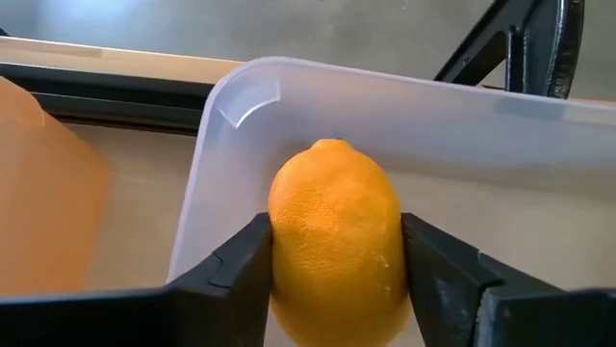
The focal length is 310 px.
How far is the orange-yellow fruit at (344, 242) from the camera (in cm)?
9.2
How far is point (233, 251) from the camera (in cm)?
7.6
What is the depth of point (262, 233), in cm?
8.7
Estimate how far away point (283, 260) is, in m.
0.089
